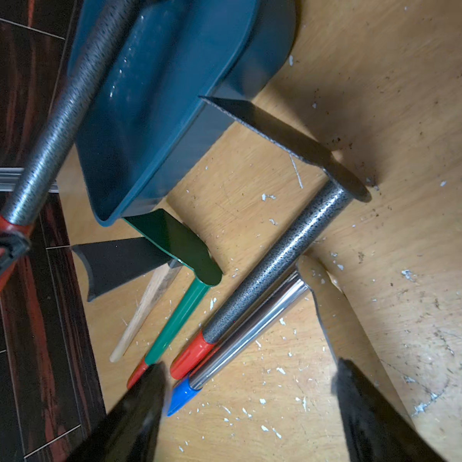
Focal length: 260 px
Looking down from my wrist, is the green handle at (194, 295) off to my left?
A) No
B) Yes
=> B
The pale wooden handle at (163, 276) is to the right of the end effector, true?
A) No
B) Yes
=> A
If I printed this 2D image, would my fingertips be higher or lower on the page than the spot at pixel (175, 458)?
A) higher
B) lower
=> A
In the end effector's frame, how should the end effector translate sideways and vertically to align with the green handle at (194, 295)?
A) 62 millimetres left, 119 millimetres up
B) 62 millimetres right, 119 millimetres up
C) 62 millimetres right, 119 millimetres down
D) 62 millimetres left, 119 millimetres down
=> D
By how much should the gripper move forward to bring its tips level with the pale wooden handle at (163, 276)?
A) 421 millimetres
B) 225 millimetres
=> B
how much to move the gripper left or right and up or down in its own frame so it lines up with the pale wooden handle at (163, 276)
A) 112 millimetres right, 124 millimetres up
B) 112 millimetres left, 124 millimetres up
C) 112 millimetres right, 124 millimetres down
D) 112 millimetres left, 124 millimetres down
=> D
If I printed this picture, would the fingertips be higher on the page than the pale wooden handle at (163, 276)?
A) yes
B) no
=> B
